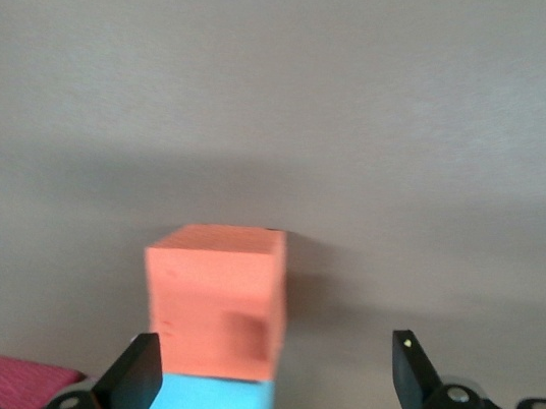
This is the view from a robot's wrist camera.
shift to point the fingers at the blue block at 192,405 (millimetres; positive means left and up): (42, -42)
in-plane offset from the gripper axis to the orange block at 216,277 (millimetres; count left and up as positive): (28, 21)
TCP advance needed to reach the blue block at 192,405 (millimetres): 15
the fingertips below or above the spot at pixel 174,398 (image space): above
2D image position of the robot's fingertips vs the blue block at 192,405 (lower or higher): higher
